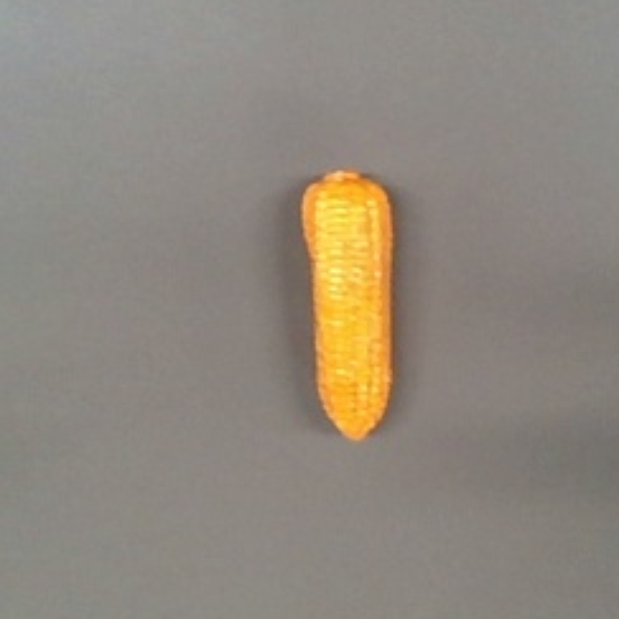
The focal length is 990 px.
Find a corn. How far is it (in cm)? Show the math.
Location: (345, 207)
Edge pixels: (348, 171), (348, 436)
Size in the image = 436 - 171 = 265 px
Real size ≈ 13.2 cm
Depth = focal length × real size / size in the image = 990 × 13.2 / 265 = 49.3 cm
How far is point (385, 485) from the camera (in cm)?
53.5
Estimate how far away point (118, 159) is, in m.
0.498
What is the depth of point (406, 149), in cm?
49.3
